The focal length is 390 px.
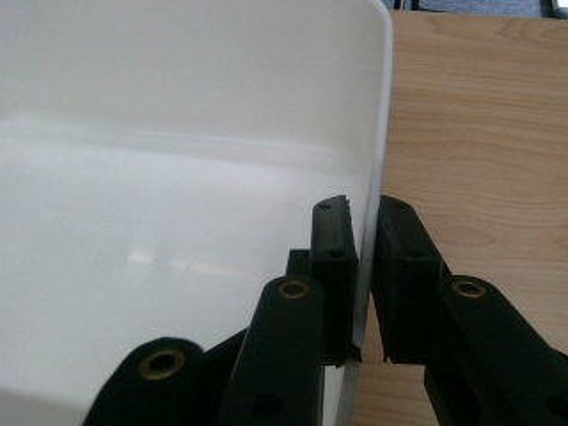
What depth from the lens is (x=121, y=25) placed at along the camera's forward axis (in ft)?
0.651

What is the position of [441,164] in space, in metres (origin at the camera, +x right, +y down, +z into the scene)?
(0.089, -0.028, 0.210)

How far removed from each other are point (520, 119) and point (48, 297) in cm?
27.8

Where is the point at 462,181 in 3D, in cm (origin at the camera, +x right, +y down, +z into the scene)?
(9.8, -1.7, 20.2)

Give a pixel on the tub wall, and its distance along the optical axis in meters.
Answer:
(165, 54), 0.203 meters

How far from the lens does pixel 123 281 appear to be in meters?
0.201

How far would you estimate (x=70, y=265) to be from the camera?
0.210 meters

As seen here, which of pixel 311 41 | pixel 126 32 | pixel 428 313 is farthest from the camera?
pixel 126 32

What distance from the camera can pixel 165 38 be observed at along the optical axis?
197 millimetres

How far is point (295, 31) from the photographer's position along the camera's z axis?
0.173m

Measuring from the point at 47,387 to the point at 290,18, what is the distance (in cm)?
19.5

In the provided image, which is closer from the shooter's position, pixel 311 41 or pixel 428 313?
pixel 428 313

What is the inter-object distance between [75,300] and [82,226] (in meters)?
0.043

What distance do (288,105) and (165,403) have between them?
0.574 feet

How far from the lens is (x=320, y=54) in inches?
6.97

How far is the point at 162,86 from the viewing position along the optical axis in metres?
0.220

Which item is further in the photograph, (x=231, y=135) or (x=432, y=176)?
(x=231, y=135)

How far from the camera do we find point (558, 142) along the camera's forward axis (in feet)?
0.677
